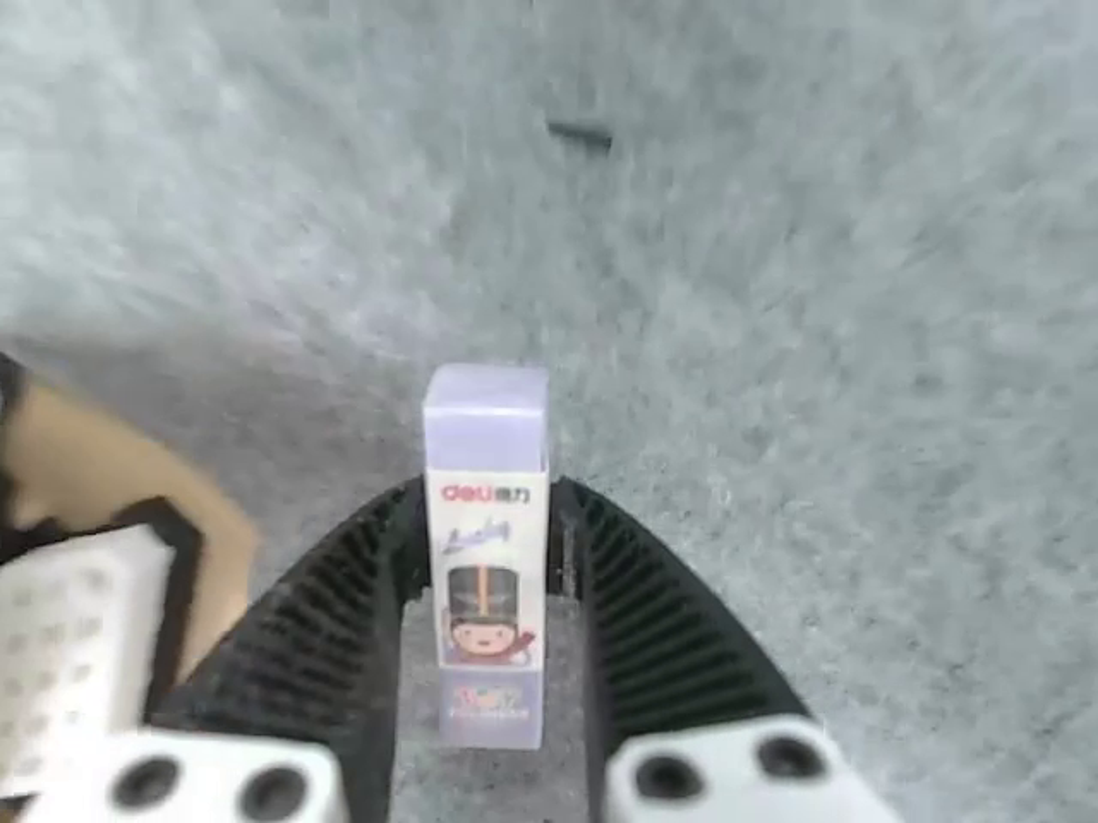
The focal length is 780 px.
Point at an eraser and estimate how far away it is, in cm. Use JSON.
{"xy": [486, 415], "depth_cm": 11.7}
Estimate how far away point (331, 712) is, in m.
0.084
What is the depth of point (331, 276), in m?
0.157
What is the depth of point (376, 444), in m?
0.163
